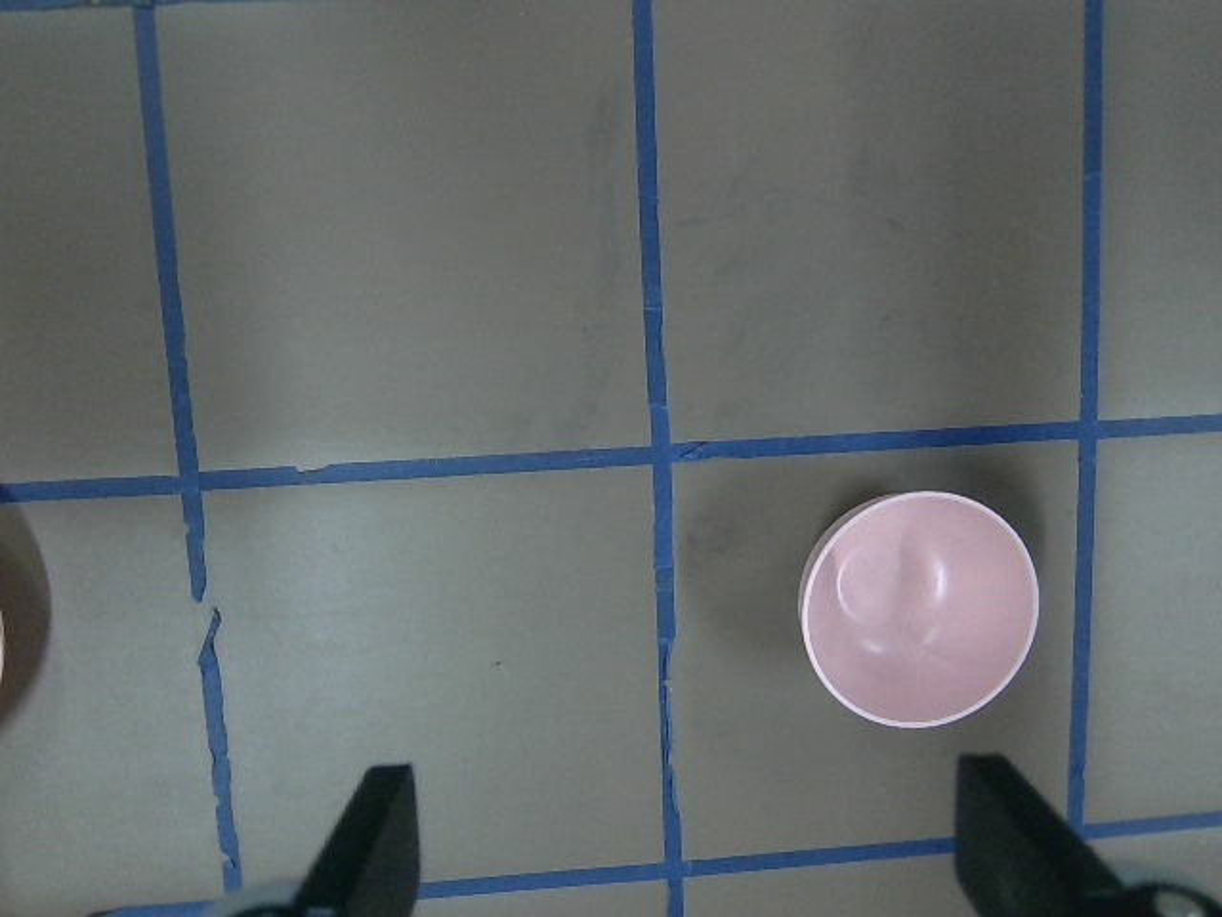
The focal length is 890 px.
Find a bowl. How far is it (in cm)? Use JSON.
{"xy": [919, 583], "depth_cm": 47.9}
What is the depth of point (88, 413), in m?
0.44
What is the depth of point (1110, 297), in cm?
47.3
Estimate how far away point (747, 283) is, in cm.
45.8
